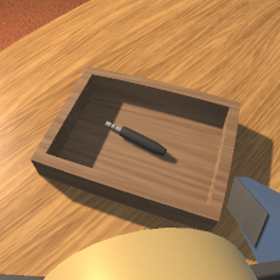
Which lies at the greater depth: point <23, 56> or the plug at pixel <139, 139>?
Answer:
point <23, 56>
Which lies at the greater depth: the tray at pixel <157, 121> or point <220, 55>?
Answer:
point <220, 55>
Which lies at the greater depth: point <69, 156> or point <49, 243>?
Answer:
point <69, 156>
